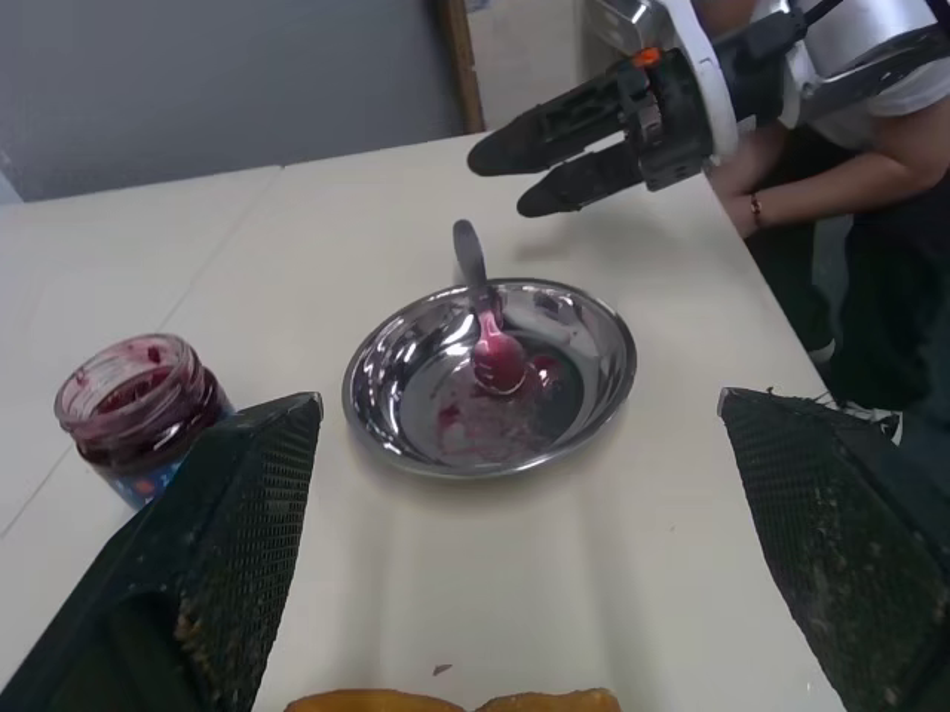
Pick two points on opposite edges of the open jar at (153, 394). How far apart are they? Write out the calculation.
Physical span ≈ 5.6 cm
Endpoints: (86, 462), (194, 354)
Span in the image = √((194 − 86)² + (462 − 354)²) = 153 px
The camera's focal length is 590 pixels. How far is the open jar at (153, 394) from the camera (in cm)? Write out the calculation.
Depth = focal length × physical span / span in the image = 590 × 5.6 / 153 = 21.6 cm
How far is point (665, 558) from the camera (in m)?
0.218
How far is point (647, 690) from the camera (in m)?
0.185
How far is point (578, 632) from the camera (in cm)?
20.3
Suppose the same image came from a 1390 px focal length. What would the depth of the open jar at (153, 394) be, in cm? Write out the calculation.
Depth = focal length × physical span / span in the image = 1390 × 5.6 / 153 = 50.9 cm
